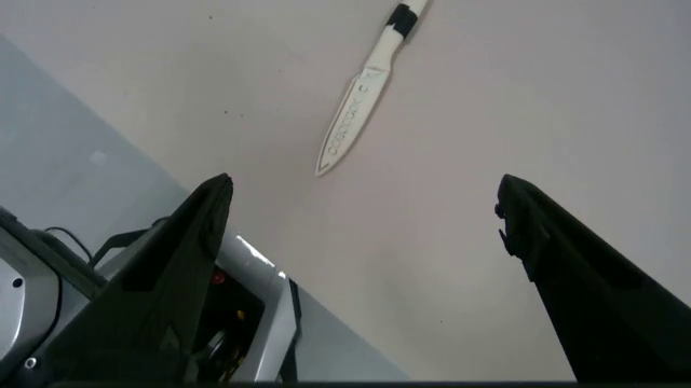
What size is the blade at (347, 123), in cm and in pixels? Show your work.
Real span ≈ 10.4 cm
Edge pixels: (322, 174), (375, 69)
Span in the image = √((375 − 322)² + (174 − 69)²) = 118 px
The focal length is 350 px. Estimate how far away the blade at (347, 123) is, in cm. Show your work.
Distance from the camera = focal length × real span / span in the image = 350 × 10.4 / 118 = 30.8 cm
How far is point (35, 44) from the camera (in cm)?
34.2
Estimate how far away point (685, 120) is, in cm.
30.3
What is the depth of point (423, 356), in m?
0.271
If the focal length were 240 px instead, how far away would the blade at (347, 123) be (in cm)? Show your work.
Distance from the camera = focal length × real span / span in the image = 240 × 10.4 / 118 = 21.2 cm
